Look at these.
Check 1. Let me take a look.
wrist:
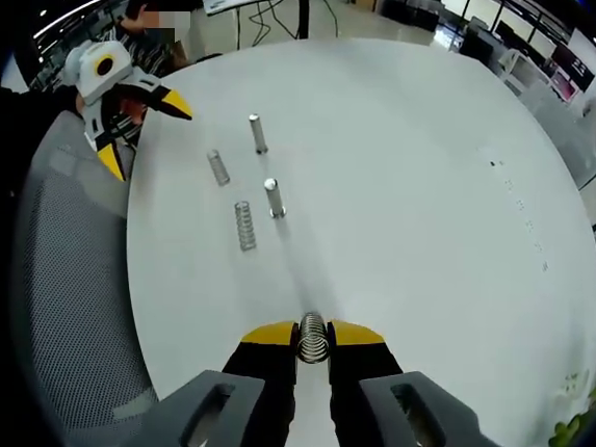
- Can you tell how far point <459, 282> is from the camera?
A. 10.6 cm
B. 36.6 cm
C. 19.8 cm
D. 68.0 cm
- C.
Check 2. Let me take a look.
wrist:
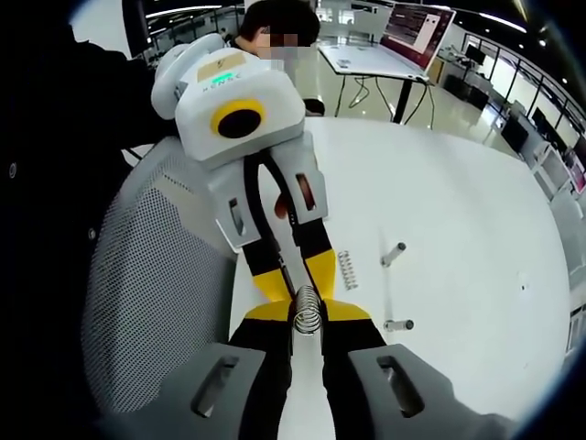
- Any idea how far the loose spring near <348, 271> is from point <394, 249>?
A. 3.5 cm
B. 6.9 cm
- B.
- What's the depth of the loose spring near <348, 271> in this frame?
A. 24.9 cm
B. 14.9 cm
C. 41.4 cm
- A.
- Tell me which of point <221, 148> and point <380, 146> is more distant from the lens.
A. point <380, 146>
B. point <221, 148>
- A.
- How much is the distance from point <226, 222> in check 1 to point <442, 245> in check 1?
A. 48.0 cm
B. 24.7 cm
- B.
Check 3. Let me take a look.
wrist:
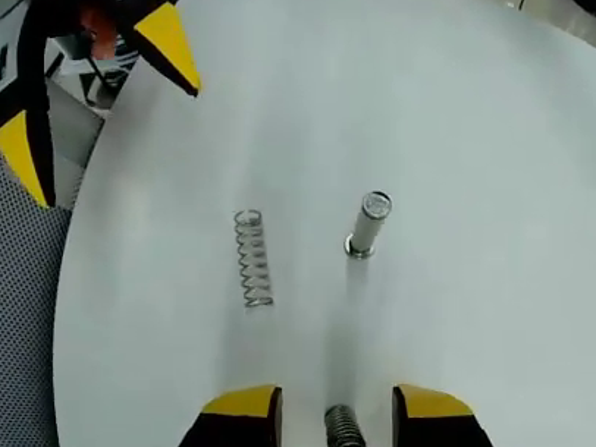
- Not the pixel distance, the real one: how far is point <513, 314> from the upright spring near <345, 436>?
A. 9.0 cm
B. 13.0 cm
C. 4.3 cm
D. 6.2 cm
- B.
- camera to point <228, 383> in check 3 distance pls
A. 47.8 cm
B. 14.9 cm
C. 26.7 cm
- B.
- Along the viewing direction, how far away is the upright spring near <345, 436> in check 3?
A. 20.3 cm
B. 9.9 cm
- B.
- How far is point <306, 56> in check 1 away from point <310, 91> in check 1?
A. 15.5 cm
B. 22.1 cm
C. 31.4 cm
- A.
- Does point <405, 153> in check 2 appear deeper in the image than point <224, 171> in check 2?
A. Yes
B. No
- A.
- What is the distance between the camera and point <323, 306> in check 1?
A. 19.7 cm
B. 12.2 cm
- A.
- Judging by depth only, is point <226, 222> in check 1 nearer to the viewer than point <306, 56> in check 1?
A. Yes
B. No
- A.
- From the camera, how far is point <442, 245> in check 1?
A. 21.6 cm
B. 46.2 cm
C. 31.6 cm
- A.
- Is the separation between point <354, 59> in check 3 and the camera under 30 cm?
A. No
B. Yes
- B.
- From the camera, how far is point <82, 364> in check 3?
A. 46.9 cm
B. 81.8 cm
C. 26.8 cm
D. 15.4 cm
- D.
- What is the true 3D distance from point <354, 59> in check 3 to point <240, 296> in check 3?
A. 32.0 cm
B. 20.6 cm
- B.
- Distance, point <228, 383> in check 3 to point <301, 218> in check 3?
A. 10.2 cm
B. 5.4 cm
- A.
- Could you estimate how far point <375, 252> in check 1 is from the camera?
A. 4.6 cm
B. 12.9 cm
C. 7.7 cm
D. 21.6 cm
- D.
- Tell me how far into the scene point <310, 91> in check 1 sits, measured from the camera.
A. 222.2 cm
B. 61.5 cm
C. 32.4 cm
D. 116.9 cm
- C.
